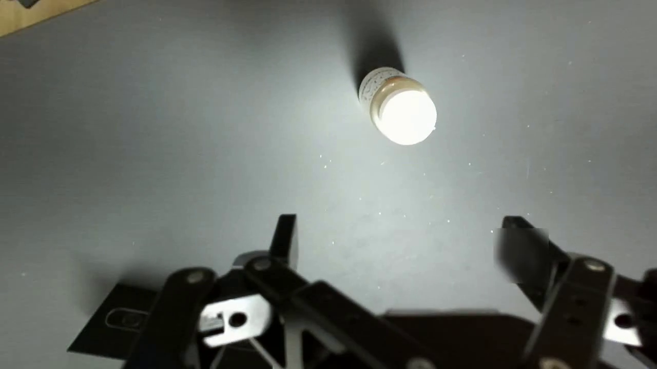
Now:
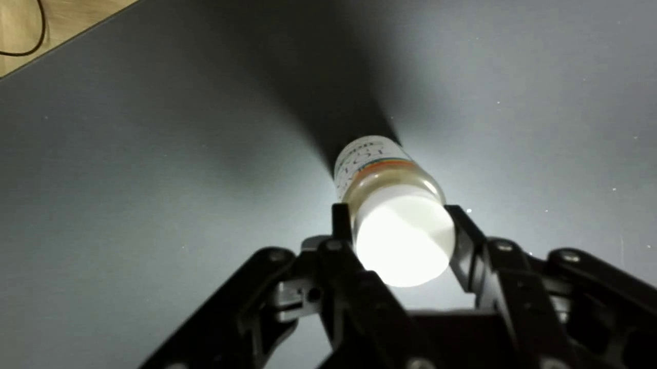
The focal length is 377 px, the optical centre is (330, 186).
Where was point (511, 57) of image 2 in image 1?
[475, 24]
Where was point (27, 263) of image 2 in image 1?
[126, 123]
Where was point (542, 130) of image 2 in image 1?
[488, 77]
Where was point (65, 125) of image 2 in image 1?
[171, 26]
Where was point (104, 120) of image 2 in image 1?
[199, 27]
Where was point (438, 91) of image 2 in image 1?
[424, 40]
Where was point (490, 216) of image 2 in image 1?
[446, 133]
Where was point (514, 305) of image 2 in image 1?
on the gripper
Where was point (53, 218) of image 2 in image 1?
[150, 92]
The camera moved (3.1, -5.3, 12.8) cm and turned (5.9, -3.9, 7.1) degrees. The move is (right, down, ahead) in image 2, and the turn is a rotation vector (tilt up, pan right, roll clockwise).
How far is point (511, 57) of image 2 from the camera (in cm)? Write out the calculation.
Same point in image 1: (475, 24)
Lens distortion: small
With the camera's turn undone = (475, 24) rotated by (-5.9, 3.9, -7.1) degrees = (480, 47)
Shift in x = 480 - 511 = -31 px
Pixels from centre = 480 - 330 = 150 px
Depth = (focal length * move right - pixels from centre * move ahead) / shift = (377 * 3.1 - 150 * 12.8) / (-31) = (1168.7 - 1920) / (-31) = -751.3 / (-31) = 24.2 cm
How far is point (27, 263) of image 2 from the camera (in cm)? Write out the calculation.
Same point in image 1: (126, 123)
Lens distortion: small
With the camera's turn undone = (126, 123) rotated by (-5.9, 3.9, -7.1) degrees = (156, 187)
Shift in x = 156 - 27 = 129 px
Pixels from centre = 156 - 330 = -174 px
Depth = (focal length * move right - pixels from centre * move ahead) / shift = (377 * 3.1 - (-174) * 12.8) / 129 = (1168.7 - (-2227.2)) / 129 = 3395.9 / 129 = 26.3 cm
